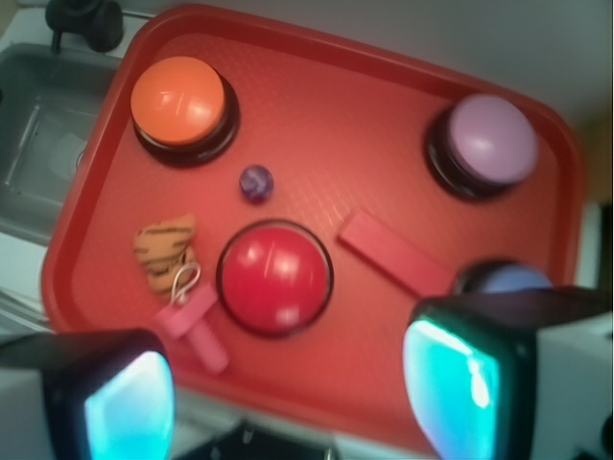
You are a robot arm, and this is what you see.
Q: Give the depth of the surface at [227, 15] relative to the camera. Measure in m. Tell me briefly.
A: Roughly 0.259 m.
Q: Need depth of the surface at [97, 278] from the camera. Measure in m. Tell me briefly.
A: Maybe 0.238 m.
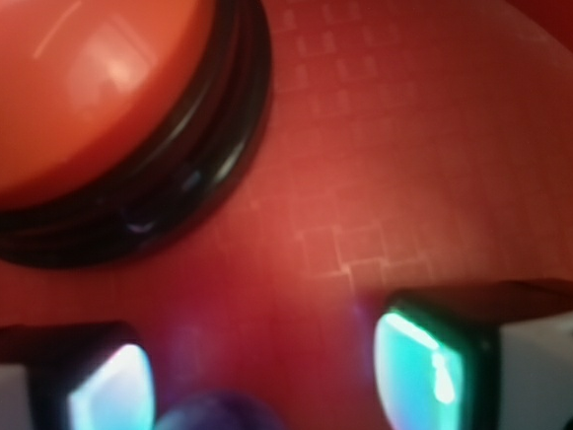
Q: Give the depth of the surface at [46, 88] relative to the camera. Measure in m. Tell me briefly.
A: Roughly 0.043 m.
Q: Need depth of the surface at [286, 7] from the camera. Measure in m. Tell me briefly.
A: Maybe 0.079 m.
